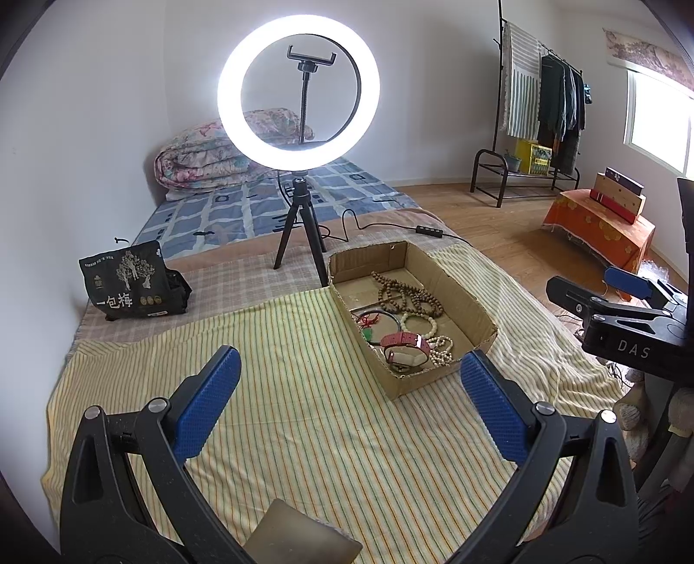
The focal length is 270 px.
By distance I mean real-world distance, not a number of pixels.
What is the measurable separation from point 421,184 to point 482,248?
99.2 cm

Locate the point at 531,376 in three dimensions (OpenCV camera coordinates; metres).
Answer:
(0.269, 0.151, 0.303)

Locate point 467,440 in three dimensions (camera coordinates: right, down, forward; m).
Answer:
(0.143, 0.199, 0.251)

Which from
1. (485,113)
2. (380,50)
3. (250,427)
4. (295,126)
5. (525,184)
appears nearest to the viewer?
(250,427)

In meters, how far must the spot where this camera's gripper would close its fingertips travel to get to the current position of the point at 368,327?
0.279

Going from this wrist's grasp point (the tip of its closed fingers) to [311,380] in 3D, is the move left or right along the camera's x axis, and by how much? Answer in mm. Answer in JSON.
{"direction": "left", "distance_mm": 48}

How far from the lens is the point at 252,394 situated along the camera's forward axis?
313 mm

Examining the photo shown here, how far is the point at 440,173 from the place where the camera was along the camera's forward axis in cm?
202.2

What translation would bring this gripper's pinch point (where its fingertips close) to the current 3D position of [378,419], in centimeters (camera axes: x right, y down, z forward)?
(3.7, 14.1, 15.7)

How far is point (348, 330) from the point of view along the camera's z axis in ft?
1.328

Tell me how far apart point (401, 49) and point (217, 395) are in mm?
2048

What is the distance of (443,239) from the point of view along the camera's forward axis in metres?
0.633

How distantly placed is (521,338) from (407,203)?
2.005 feet

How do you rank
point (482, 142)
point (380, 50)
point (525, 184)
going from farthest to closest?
point (525, 184) > point (482, 142) > point (380, 50)

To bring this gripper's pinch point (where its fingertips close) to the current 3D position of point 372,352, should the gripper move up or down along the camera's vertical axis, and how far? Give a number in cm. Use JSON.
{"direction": "down", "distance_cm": 5.6}

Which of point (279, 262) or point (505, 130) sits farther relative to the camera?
point (505, 130)

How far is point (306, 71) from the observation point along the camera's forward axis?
30.0 centimetres

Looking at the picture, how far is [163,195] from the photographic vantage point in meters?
1.081

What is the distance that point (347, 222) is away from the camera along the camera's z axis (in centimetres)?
70.9

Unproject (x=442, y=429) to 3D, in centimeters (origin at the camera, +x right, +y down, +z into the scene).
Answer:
(11.4, 18.9, 26.9)

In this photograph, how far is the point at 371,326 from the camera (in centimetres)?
40.9

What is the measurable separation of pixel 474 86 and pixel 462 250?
6.451 feet

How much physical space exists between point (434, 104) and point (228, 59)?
1.903 metres

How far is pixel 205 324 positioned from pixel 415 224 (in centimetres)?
56.3

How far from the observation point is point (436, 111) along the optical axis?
5.520 feet

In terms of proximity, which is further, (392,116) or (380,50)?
(392,116)

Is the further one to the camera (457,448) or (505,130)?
(505,130)
